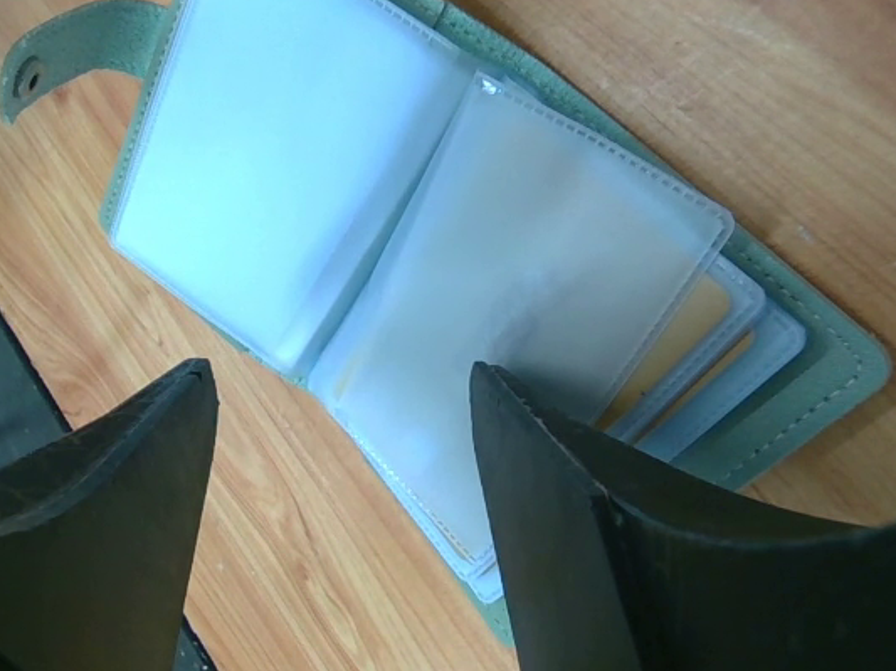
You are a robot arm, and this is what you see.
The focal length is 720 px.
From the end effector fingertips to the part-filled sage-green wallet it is 3 centimetres.
